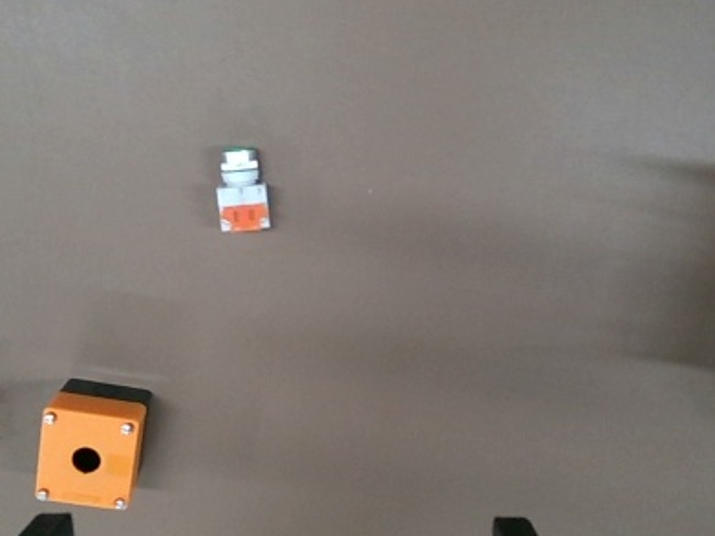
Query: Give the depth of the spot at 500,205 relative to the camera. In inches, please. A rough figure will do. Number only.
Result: 23
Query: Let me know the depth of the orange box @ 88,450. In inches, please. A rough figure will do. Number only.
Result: 21
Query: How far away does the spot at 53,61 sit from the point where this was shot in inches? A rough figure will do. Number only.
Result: 21
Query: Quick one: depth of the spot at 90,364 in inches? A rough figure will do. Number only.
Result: 23
